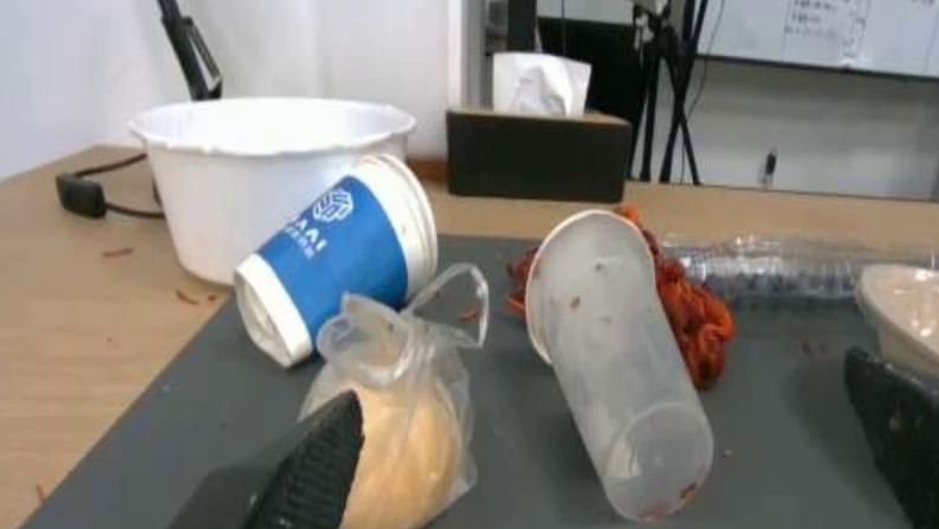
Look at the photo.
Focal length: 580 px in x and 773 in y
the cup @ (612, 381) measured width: 6.6 cm
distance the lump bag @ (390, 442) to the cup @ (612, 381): 10.7 cm
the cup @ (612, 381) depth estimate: 28.6 cm
